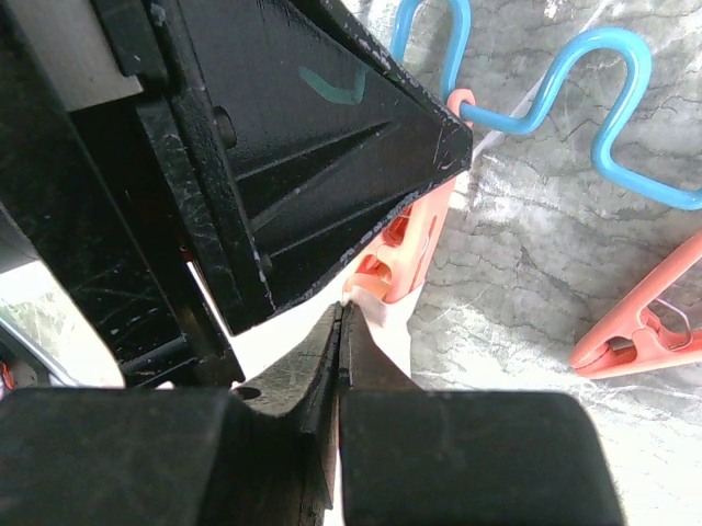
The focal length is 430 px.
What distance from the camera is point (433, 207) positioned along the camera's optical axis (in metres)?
0.144

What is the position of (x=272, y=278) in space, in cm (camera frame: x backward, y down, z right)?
(-9.6, 0.4, -1.9)

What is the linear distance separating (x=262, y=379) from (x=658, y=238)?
4.71 inches

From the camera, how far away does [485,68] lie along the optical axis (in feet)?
0.443

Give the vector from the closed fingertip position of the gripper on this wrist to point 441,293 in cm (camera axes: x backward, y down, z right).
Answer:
(-2.1, -0.6, 3.8)

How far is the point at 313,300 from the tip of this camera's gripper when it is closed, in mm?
57

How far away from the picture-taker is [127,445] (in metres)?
0.031

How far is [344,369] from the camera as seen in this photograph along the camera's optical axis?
0.090 meters

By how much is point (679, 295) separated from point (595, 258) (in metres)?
0.025

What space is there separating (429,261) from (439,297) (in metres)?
0.021

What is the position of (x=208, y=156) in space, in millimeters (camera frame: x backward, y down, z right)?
(-68, -17, -24)

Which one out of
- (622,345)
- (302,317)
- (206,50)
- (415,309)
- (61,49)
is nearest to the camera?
(61,49)

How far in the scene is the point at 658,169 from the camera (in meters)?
0.121

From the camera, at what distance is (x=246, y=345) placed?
24.3 centimetres

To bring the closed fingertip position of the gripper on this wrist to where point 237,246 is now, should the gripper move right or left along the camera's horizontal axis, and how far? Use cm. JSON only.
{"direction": "left", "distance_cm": 1.7}

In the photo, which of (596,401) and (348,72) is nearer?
(348,72)

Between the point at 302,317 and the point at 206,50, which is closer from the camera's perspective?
the point at 206,50

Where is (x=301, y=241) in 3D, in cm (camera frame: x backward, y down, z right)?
(-10.2, -0.5, -1.4)

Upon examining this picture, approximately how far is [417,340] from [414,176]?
0.288 feet

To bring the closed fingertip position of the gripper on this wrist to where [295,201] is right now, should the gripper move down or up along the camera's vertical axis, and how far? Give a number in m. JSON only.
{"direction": "up", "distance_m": 0.032}

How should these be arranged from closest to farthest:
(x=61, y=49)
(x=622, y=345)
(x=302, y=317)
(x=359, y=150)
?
(x=61, y=49), (x=359, y=150), (x=622, y=345), (x=302, y=317)

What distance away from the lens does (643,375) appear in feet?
0.465

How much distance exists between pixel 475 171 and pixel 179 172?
0.351 ft

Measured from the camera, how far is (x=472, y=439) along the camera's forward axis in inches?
1.24

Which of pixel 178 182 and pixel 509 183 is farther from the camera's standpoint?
pixel 509 183

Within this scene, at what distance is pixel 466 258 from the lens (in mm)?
160

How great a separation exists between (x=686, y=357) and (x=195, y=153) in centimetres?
14.1
